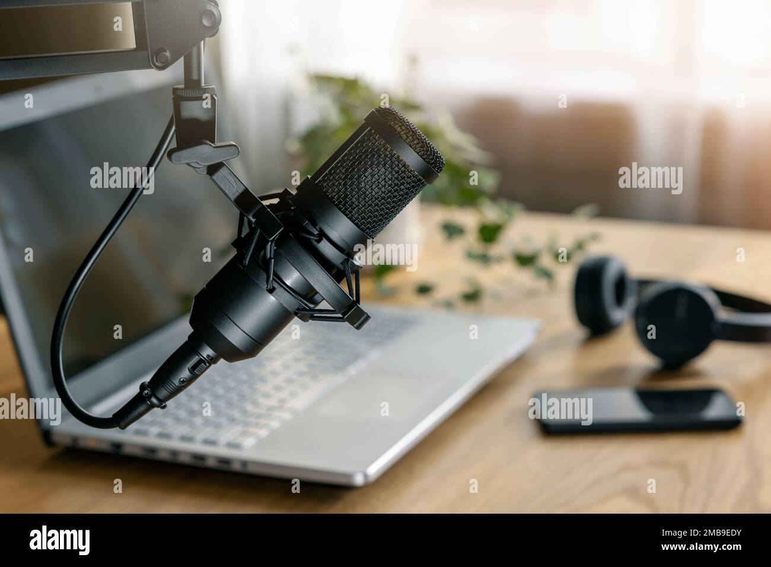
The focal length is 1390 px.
How wide does the black cable measure? Report lengths in cm.
approx. 0.5 centimetres
How wide does the headphone ear cup located at (677, 321) measure? Report lengths in cm.
approx. 6.5 centimetres
The microphone or the headphone ear cup located at (677, 321): which one is farther away from the camera?
the headphone ear cup
How long would the smartphone be if I held it up to a ruler? Report lengths in cm.
approx. 14.4 centimetres
If you measured from the camera, would the black cable or the smartphone be closer?
the black cable
